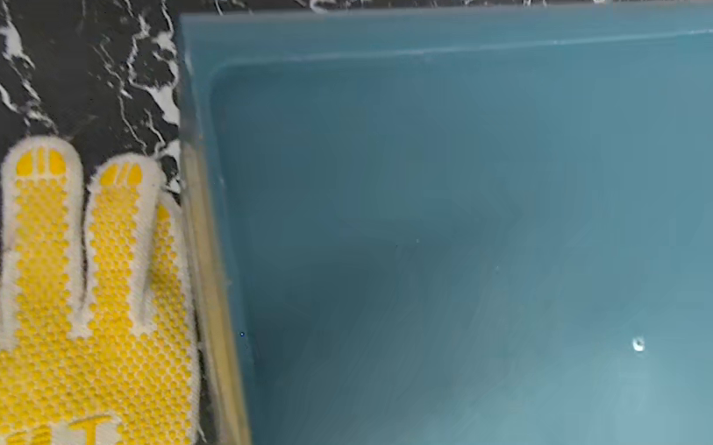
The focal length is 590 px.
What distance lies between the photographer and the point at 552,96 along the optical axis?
148 mm

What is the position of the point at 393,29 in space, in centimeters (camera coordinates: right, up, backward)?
(0.9, 4.3, -13.9)

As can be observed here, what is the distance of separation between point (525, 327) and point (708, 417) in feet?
0.207

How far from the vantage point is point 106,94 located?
34.3 centimetres

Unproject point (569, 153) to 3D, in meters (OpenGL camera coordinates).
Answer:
(0.057, 0.017, -0.148)

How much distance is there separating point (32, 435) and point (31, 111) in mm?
139

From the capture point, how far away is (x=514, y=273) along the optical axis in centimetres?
14.0

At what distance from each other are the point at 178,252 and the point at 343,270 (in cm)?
22.1

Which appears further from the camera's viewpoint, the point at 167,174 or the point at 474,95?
the point at 167,174

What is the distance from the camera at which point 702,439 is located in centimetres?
14.9

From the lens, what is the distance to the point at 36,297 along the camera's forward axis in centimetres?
31.9

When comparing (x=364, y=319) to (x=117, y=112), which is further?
(x=117, y=112)

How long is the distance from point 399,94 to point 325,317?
49mm

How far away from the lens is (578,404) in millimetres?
141

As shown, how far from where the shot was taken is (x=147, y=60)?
34.8 cm

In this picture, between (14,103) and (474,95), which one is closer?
(474,95)

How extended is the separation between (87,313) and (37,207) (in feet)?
0.169

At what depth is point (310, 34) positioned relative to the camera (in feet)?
0.439

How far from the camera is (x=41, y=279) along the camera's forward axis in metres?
0.320

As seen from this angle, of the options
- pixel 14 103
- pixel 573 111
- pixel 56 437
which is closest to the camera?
pixel 573 111

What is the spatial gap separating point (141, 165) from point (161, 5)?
87 mm

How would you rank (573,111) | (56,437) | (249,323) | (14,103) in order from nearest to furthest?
1. (249,323)
2. (573,111)
3. (56,437)
4. (14,103)

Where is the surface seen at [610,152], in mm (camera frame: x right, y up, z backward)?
(70, 18, -151)
